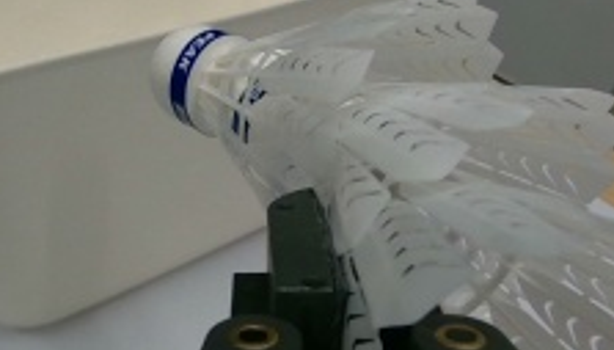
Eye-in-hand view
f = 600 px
**Question:** If I'm looking through this camera, how far away is the shuttlecock at (x=419, y=175)?
a: 53 millimeters b: 112 millimeters
**Answer:** b

**Question:** If I'm looking through this camera, how far away is the bin at (x=34, y=92)?
a: 96 millimeters b: 196 millimeters
**Answer:** b

**Question:** If I'm looking through this camera, how far away is pixel (x=430, y=238)?
a: 145 millimeters b: 54 millimeters c: 88 millimeters d: 239 millimeters
**Answer:** c

**Question:** If I'm looking through this camera, how far away is pixel (x=284, y=340)?
a: 149 millimeters b: 318 millimeters c: 70 millimeters
**Answer:** c

**Question:** If I'm looking through this camera, how far away is pixel (x=152, y=111)?
a: 942 millimeters b: 471 millimeters c: 117 millimeters d: 235 millimeters
**Answer:** d

**Question:** If I'm looking through this camera, how far away is pixel (x=576, y=81)?
a: 2517 millimeters b: 1458 millimeters
**Answer:** b

